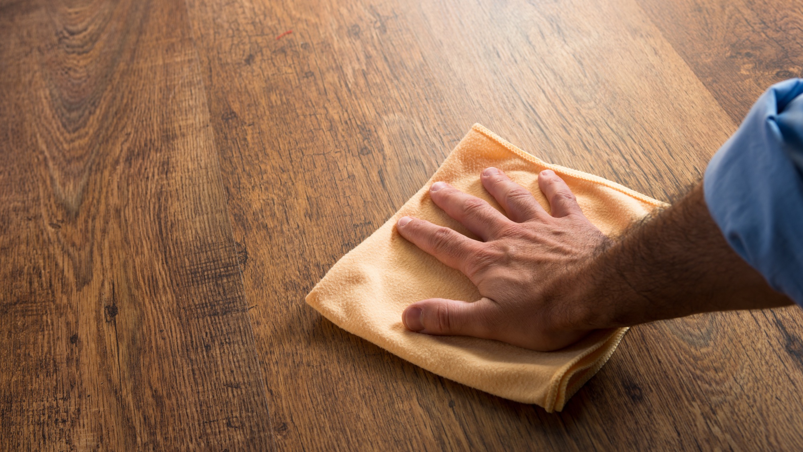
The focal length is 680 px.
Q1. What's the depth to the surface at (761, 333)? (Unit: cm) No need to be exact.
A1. 48 cm

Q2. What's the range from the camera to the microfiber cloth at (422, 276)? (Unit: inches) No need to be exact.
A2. 21 in

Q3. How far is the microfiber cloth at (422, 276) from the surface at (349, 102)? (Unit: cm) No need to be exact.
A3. 22 cm

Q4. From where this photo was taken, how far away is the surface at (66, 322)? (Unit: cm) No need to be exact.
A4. 53 cm

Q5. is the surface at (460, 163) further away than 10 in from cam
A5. yes

